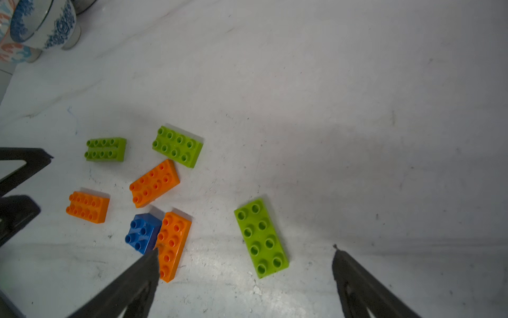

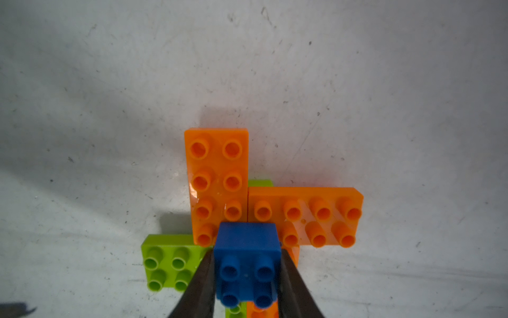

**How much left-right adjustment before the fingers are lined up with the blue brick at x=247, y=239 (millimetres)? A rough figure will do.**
2 mm left

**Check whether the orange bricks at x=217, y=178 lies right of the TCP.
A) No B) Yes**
A

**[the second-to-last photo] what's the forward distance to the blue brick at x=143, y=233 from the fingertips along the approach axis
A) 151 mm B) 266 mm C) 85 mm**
C

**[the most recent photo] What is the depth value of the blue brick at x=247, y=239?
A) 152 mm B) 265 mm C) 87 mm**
C

